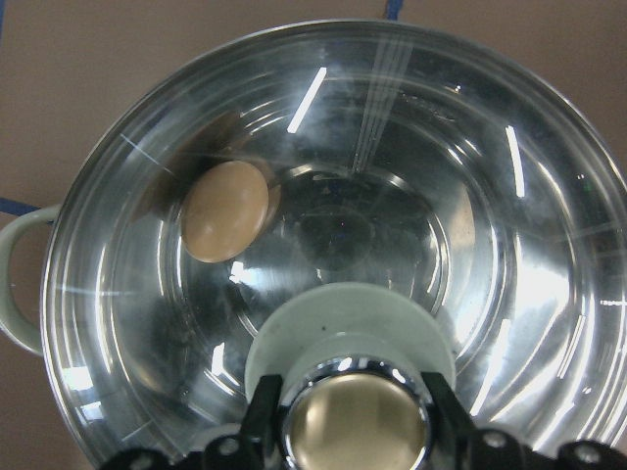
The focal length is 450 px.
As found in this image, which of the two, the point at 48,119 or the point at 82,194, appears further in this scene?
the point at 48,119

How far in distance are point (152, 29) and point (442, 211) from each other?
0.211m

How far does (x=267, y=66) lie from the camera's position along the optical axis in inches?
6.68

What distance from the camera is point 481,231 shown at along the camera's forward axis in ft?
0.804

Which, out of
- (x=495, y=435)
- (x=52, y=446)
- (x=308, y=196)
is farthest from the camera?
(x=52, y=446)

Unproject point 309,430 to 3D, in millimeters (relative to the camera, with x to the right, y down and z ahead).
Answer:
(-3, 51, 117)

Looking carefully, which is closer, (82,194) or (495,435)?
(495,435)

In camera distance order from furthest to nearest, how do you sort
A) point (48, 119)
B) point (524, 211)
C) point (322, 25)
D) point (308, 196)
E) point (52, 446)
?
point (52, 446) → point (48, 119) → point (308, 196) → point (524, 211) → point (322, 25)

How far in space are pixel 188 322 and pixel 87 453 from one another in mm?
79

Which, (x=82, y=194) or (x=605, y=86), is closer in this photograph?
(x=82, y=194)

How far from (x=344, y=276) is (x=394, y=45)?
5.89 inches

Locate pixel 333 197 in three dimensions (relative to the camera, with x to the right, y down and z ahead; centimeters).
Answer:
(0.8, -2.1, 26.7)

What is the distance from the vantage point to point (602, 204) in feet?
0.549

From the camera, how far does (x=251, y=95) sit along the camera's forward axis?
0.181 meters

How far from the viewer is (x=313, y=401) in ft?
0.385

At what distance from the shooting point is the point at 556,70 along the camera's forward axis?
11.17 inches

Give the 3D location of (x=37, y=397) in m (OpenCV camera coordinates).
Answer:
(-0.213, 0.125, 0.341)

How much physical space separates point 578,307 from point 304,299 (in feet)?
0.431

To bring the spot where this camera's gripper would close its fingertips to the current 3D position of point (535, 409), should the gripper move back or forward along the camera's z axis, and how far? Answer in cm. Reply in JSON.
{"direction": "forward", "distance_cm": 5.2}

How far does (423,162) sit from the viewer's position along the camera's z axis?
241 millimetres

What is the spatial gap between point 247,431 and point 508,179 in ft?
0.495

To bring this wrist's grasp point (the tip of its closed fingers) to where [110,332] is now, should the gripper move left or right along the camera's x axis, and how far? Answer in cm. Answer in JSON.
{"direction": "left", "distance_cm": 10.4}

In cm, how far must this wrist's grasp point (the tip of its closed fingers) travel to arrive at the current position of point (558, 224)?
11.1

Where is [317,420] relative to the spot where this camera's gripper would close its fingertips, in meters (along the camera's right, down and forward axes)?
(-0.011, -0.011, -0.043)

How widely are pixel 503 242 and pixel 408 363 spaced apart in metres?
0.133

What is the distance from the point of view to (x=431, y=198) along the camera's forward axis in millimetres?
255

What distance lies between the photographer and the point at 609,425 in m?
0.189
